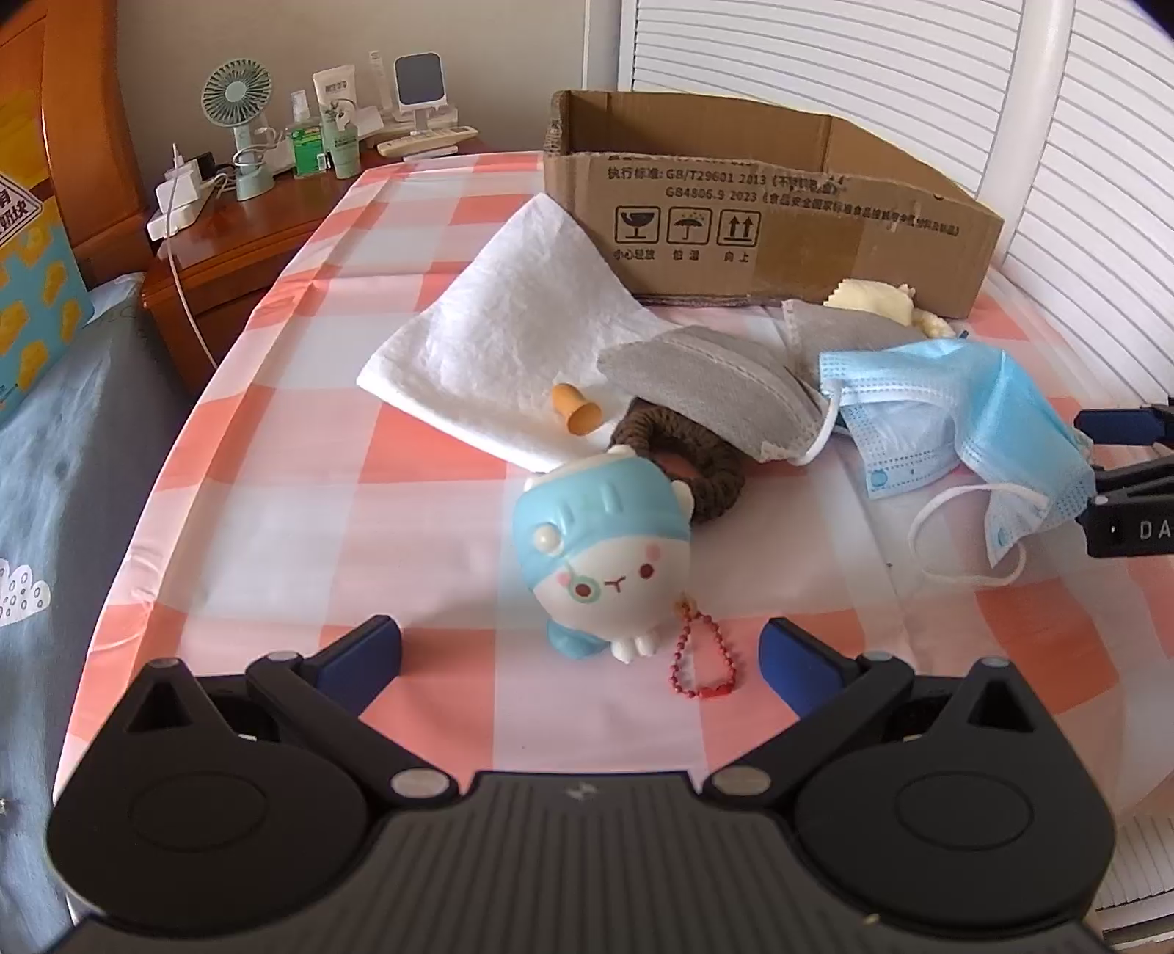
In reality, the blue-and-white plush toy is 0.04 metres wide.
In this photo, of the blue-and-white plush toy and the small fan, the more distant one is the small fan.
The camera's distance to the white towel comes out to 0.21 metres.
From the viewpoint of this photo, the wooden nightstand is 0.46 metres away.
